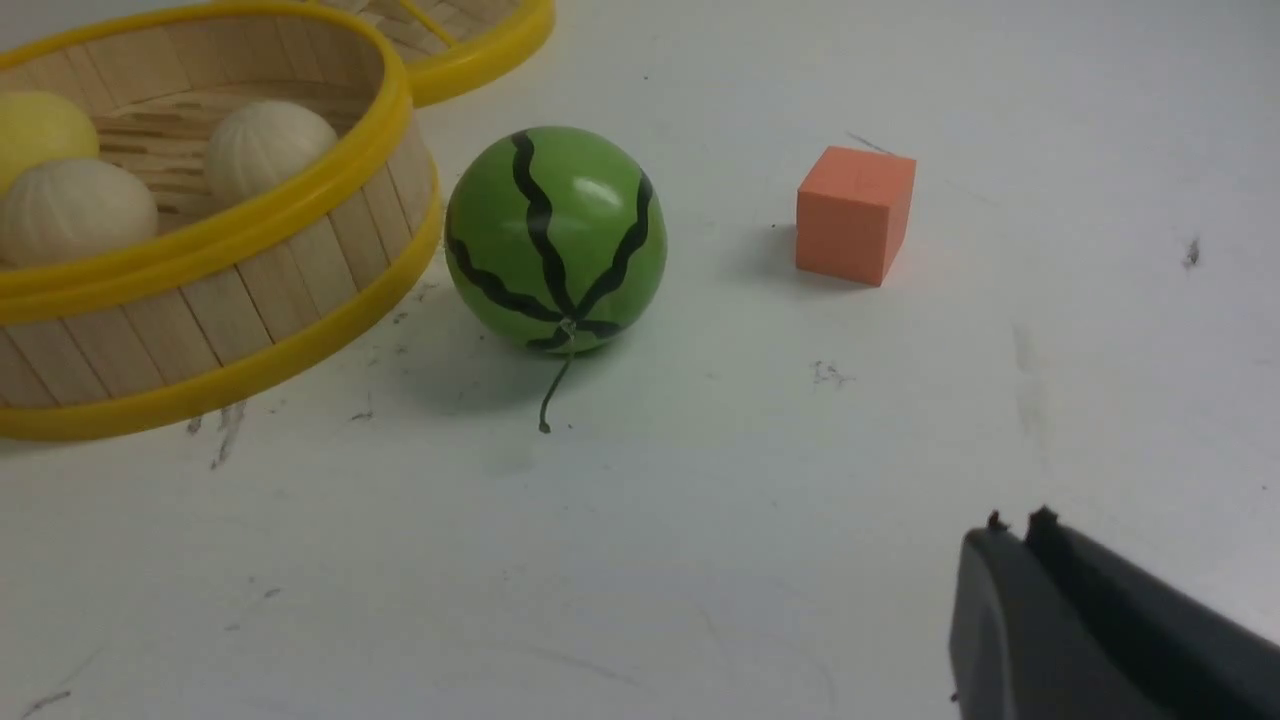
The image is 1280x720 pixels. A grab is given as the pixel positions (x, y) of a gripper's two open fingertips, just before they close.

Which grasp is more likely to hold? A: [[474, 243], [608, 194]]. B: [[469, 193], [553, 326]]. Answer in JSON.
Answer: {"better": "B", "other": "too_narrow"}

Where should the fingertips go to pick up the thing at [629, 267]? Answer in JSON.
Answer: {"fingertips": [[431, 275], [677, 205]]}

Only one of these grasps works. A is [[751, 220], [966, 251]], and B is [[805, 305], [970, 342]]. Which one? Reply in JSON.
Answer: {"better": "A", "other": "misses"}

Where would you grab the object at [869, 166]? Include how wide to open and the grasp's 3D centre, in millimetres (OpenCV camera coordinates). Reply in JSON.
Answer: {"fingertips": [[785, 221], [930, 248]], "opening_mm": 58, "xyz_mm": [76, -55, 354]}

